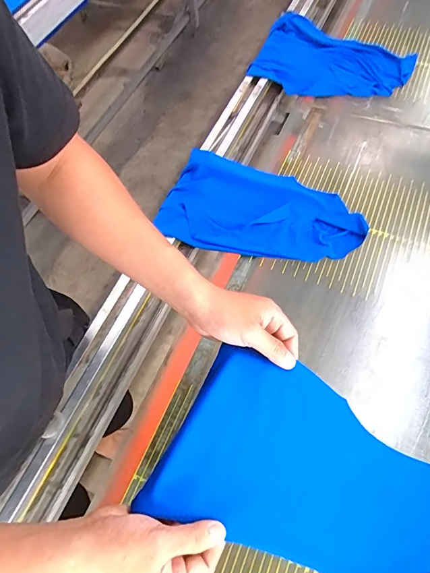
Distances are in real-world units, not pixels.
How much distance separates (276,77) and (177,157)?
1066 millimetres

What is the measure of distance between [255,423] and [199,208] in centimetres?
40.6

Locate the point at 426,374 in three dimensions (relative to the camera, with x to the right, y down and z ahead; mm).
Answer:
(308, 128, 562)

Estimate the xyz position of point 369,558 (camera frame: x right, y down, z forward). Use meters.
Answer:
(0.176, 0.311, 0.443)

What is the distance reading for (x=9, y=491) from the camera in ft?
1.684

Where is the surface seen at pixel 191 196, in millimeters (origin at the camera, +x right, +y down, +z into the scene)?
(-43, -163, 700)

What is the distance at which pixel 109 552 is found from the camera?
0.325 meters

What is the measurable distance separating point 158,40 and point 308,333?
7.247 ft

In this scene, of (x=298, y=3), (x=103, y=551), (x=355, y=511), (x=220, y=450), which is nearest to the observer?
(x=103, y=551)

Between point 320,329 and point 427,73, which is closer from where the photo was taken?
point 320,329

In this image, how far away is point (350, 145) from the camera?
79.2 cm

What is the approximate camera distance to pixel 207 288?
16.87 inches

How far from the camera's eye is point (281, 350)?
42.6 centimetres

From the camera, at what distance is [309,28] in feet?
2.989

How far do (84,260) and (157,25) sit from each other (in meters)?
1.474

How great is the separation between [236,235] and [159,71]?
1818 mm

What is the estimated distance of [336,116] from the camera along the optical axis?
817 millimetres

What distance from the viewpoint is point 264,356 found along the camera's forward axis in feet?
1.411

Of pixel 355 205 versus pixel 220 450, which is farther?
pixel 355 205

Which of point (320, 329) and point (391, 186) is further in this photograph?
point (391, 186)

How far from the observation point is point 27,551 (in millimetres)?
317

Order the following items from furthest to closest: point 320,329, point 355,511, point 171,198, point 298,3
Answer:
1. point 298,3
2. point 171,198
3. point 320,329
4. point 355,511

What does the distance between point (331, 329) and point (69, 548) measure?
0.429 m
